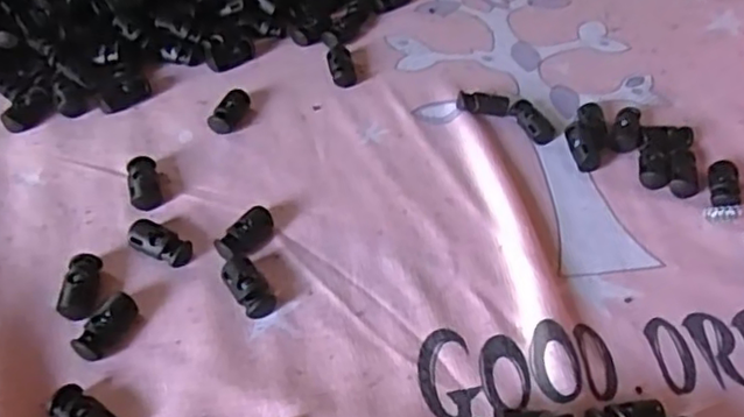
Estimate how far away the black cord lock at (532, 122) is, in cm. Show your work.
Edge pixels: (516, 100), (549, 142)
Actual span ≈ 2.8 cm
Span in pixels = √((549 − 516)² + (142 − 100)²) = 53 px
Focal length ≈ 720 px
Depth = focal length × actual span ÷ span in pixels = 720 × 2.8 ÷ 53 = 38.0 cm
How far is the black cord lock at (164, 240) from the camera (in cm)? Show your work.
Edge pixels: (129, 228), (192, 257)
Actual span ≈ 3.0 cm
Span in pixels = √((192 − 129)² + (257 − 228)²) = 69 px
Depth = focal length × actual span ÷ span in pixels = 720 × 3.0 ÷ 69 = 31.3 cm
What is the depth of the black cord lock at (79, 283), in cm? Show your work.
Edge pixels: (91, 253), (72, 320)
Actual span ≈ 2.8 cm
Span in pixels = √((91 − 72)² + (320 − 253)²) = 70 px
Depth = focal length × actual span ÷ span in pixels = 720 × 2.8 ÷ 70 = 28.8 cm
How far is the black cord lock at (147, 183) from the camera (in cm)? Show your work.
Edge pixels: (137, 156), (149, 210)
Actual span ≈ 2.6 cm
Span in pixels = √((149 − 137)² + (210 − 156)²) = 55 px
Depth = focal length × actual span ÷ span in pixels = 720 × 2.6 ÷ 55 = 34.0 cm
